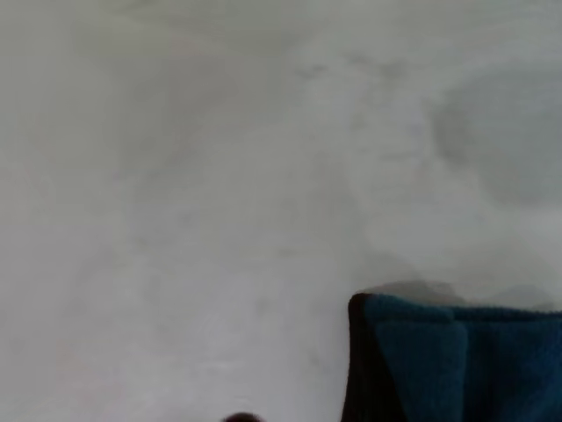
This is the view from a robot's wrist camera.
In this picture, how far from the camera is the spot at pixel (x=475, y=278)? -> Approximately 199 mm.
Is the spot at pixel (x=415, y=275) out past 400 mm from the camera? -> No.
How far off is the spot at pixel (x=205, y=323) from whoever took this picture? -> Approximately 206 mm.
What's the z-distance of the spot at pixel (x=99, y=220) from the camera? -> Approximately 210 mm.
How far from the camera would you say the spot at pixel (x=173, y=150) is? -> Approximately 208 mm.
The spot at pixel (x=99, y=220) from the spot at pixel (x=190, y=204), distance? -> Approximately 37 mm.
From the spot at pixel (x=173, y=150), how far is the spot at pixel (x=475, y=278)? -> Approximately 124 mm.
